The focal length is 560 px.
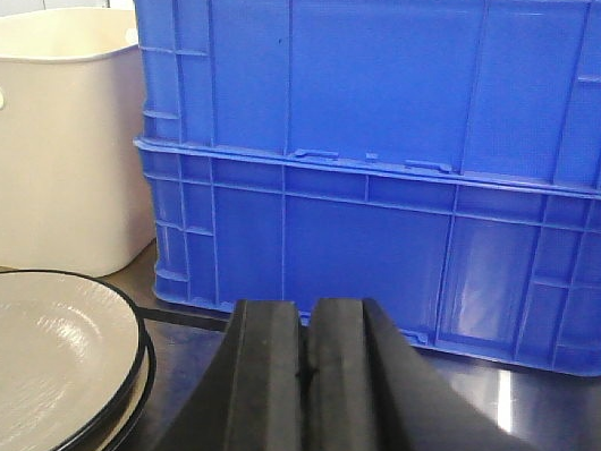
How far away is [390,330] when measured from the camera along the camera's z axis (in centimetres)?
10.3

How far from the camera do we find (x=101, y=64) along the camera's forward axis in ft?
1.599

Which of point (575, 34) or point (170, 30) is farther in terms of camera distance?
point (170, 30)

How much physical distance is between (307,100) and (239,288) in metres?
0.193

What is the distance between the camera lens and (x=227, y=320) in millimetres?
531

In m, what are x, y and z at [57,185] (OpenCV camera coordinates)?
(-0.230, -0.038, 0.531)

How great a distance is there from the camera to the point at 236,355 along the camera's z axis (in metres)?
0.096

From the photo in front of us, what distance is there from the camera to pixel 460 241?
448mm

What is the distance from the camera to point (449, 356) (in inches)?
19.34

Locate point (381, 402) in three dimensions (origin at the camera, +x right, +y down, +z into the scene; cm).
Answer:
(1.2, 2.7, 8.7)

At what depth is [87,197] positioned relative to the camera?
54.0 centimetres

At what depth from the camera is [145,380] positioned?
1.279ft

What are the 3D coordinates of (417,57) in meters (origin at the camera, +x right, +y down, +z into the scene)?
(0.085, -0.122, 0.398)

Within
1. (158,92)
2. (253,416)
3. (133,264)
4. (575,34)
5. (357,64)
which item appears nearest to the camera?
(253,416)

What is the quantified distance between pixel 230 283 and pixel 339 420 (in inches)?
17.67

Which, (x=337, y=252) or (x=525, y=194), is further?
(x=337, y=252)

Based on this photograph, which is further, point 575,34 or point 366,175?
point 366,175

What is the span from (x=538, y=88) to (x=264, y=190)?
223 mm

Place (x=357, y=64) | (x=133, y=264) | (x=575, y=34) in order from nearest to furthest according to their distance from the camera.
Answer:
(x=575, y=34), (x=357, y=64), (x=133, y=264)

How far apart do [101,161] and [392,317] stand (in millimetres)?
307

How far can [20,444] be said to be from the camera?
33.6cm

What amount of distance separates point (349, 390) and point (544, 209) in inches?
14.71
